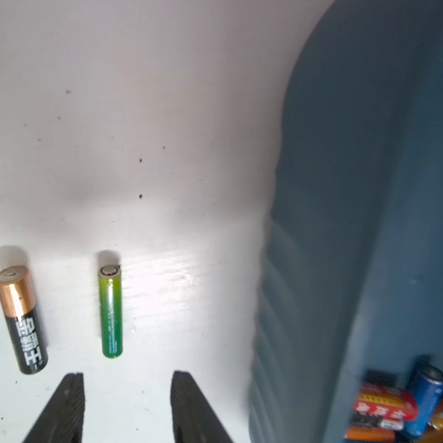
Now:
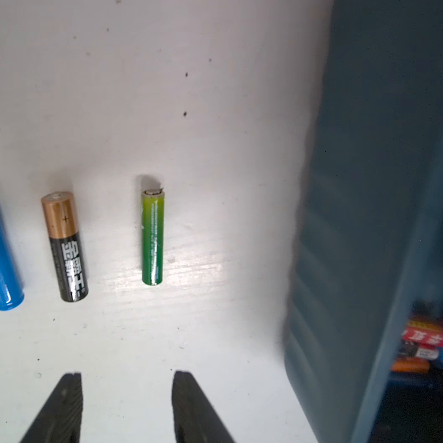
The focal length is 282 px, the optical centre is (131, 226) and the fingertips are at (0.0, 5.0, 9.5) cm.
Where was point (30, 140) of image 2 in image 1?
out of view
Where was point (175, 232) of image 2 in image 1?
[135, 303]
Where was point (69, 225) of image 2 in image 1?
[24, 303]
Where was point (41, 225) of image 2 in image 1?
out of view
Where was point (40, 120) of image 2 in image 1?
out of view
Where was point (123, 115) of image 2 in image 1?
[78, 197]
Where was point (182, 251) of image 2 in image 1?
[144, 321]
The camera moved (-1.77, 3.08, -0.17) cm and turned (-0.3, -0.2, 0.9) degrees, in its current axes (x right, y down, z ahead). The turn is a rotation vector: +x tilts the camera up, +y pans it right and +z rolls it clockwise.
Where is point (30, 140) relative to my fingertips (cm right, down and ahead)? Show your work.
Same point in image 1: out of view, so can't triangulate
Depth by eye ≈ 11.7 cm
Right of the camera ≈ -4.2 cm
Down from the camera ≈ -3.4 cm
From the fingertips = (right, down, depth) − fingertips = (-4.2, -3.4, 11.7) − (0.0, 5.0, 9.5) = (-4.2, -8.4, 2.2) cm
Is that point where the fingertips would close? no
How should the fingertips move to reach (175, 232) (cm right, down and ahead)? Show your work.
Same point in image 1: (135, 303)
Lens distortion: small
With the camera's turn undone = (135, 303) rotated by (0.3, 0.2, -0.9) degrees = (137, 301)
Shift in y = 301 − 232 = 69 px
Pixels from centre = 301 − 226 = 75 px
Depth = (focal length × move down − pixels from centre × move ahead) / shift = (282 × 3.08 − 75 × (-0.17)) / 69 = (868.56 − (-12.75)) / 69 = 881.31 / 69 = 12.8 cm
Right of the camera = (x − centre x) × depth / focal length = (175 − 131) × 12.8 / 282 = 2.0 cm
Down from the camera = (y − centre y) × depth / focal length = (232 − 226) × 12.8 / 282 = 0.3 cm
From the fingertips = (right, down, depth) − fingertips = (2.0, 0.3, 12.8) − (0.0, 5.0, 9.5) = (2.0, -4.7, 3.3) cm
Is that point where the fingertips would close? no
